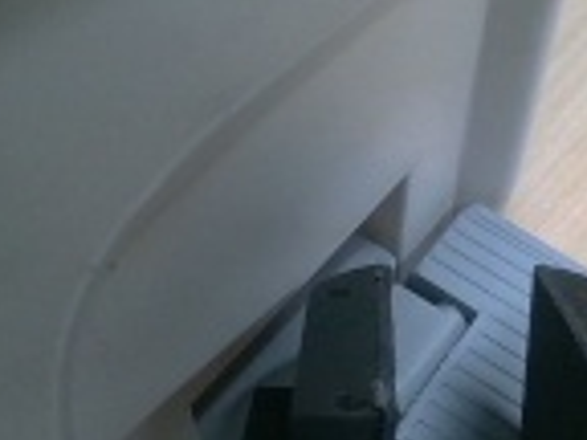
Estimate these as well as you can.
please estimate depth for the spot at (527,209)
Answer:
15.0 centimeters
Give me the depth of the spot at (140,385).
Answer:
7.3 centimeters
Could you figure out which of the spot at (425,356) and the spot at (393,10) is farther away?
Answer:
the spot at (425,356)
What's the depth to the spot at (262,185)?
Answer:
7.3 centimeters
